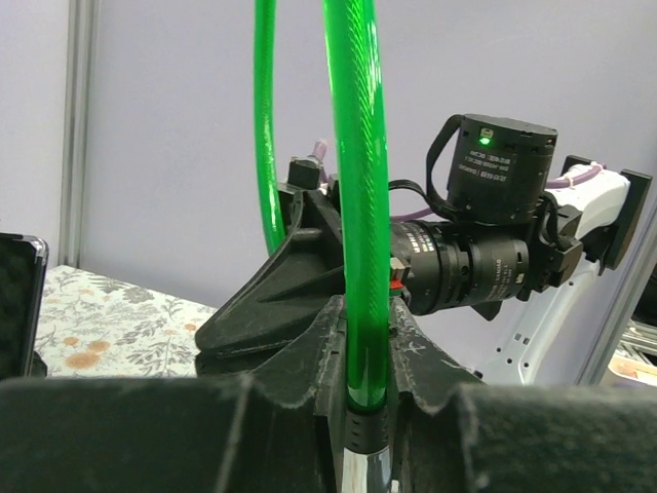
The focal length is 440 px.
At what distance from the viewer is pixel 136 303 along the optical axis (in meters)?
0.82

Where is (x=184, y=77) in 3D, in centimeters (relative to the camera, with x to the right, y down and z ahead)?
(-25.0, -29.5, 80.1)

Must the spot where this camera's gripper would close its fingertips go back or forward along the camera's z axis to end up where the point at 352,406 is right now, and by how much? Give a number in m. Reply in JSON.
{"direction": "back", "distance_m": 0.032}

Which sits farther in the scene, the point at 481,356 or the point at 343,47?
the point at 481,356

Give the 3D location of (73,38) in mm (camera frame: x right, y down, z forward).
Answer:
(-433, -355, 799)

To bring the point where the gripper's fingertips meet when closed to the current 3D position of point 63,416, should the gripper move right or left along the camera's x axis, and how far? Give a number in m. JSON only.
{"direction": "left", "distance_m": 0.033}

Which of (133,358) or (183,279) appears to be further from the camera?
(183,279)

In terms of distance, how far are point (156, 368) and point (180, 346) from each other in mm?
66

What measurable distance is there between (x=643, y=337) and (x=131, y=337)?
4.182 feet

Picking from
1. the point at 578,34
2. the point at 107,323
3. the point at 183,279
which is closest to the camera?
the point at 578,34

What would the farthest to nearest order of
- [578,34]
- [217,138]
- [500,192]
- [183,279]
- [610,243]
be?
[183,279], [217,138], [578,34], [610,243], [500,192]

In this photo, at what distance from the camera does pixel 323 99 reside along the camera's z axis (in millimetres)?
763

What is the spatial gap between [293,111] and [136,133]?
298 mm

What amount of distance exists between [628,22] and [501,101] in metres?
0.22

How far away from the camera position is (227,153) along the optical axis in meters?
0.82

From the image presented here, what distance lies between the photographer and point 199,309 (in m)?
0.84

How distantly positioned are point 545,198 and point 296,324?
0.651ft

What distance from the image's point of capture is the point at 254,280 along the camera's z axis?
214 mm

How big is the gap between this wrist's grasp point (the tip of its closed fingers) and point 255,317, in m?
0.07

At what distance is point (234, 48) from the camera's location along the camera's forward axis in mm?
770

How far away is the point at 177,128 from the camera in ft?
2.71

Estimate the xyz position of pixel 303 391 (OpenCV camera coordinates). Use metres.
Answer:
(-0.004, 0.024, 0.072)

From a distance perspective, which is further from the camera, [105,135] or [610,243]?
[105,135]

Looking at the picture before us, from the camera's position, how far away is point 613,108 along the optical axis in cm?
67.1

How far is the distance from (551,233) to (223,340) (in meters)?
0.23

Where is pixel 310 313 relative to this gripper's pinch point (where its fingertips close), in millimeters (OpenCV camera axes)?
(-20, 9, 48)

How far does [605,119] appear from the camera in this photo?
67.8 centimetres
